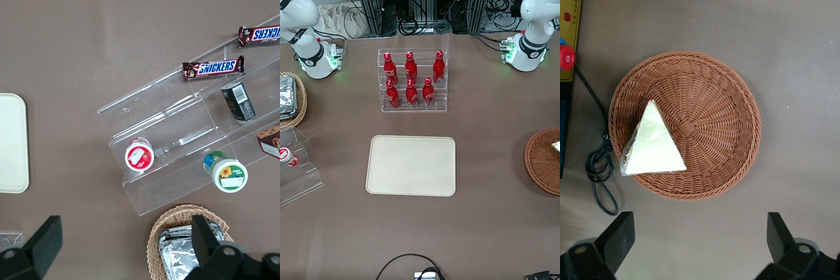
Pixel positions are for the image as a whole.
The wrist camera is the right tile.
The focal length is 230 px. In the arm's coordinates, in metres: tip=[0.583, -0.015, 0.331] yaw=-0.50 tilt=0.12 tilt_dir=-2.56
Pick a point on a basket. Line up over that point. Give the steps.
Basket: pixel (718, 119)
Going straight down, the gripper lands at: (721, 127)
Error right in the image ≈ -0.004 m
Error up in the image ≈ 0.017 m
Image right, in the arm's axes = (cos(yaw), sin(yaw)) = (cos(-0.50), sin(-0.50)) = (0.878, -0.479)
Image up, in the arm's axes = (-sin(yaw), cos(yaw)) = (0.479, 0.878)
Move = error right × image right + error up × image up = -0.004 × (0.878, -0.479) + 0.017 × (0.479, 0.878) = (0.005, 0.017) m
Goal = tip + move = (0.583, -0.015) + (0.005, 0.017) = (0.588, 0.002) m
Length of the move = √(0.005² + 0.017²) = 0.018 m
Lined up before the move (within 0.02 m)? 0.018 < 0.02, so yes
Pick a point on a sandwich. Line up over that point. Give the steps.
Sandwich: pixel (653, 144)
Going straight down, the gripper lands at: (721, 127)
Error right in the image ≈ -0.123 m
Error up in the image ≈ -0.019 m
Image right, in the arm's axes = (cos(yaw), sin(yaw)) = (cos(-0.50), sin(-0.50)) = (0.878, -0.479)
Image up, in the arm's axes = (-sin(yaw), cos(yaw)) = (0.479, 0.878)
Move = error right × image right + error up × image up = -0.123 × (0.878, -0.479) + (-0.019) × (0.479, 0.878) = (-0.117, 0.042) m
Goal = tip + move = (0.583, -0.015) + (-0.117, 0.042) = (0.466, 0.027) m
Length of the move = √((-0.117)² + 0.042²) = 0.124 m
Lined up before the move (within 0.02 m)? 0.124 ≥ 0.02, so no
